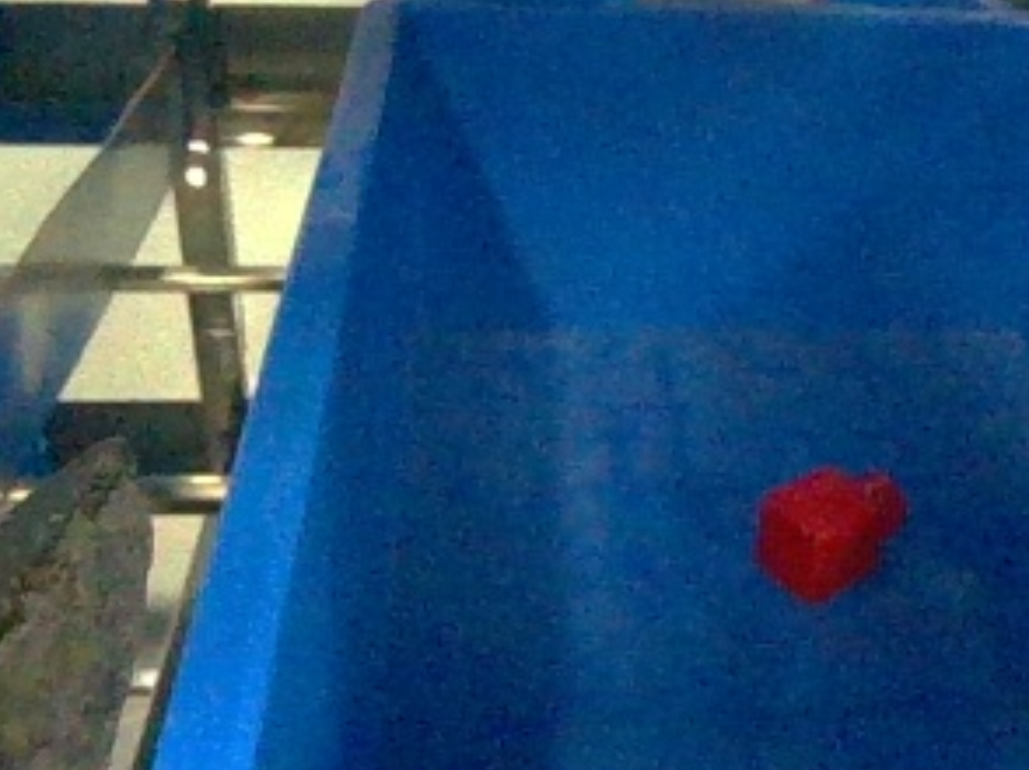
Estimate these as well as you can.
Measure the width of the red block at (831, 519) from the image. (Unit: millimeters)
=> A grasp on the red block at (831, 519) requires a jaw opening of about 53mm.
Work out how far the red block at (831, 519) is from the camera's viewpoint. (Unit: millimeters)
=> The red block at (831, 519) lies at roughly 528mm from the camera.
